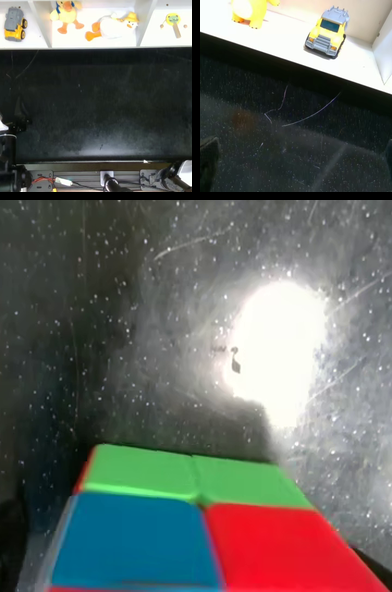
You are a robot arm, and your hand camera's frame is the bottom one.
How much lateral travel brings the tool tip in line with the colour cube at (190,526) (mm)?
7 right
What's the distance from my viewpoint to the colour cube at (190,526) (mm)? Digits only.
64
